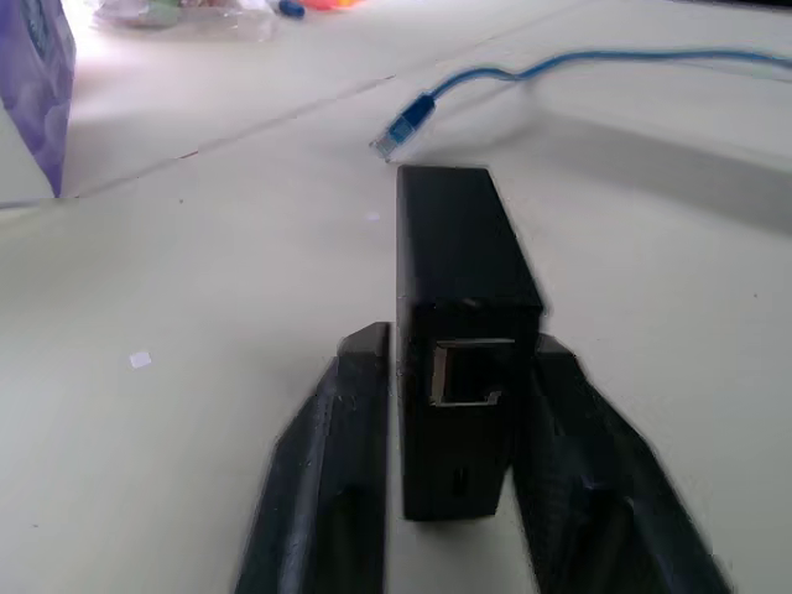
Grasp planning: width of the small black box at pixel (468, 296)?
20 millimeters

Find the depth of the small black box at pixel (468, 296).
70 millimeters

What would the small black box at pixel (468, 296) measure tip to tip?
70 millimeters

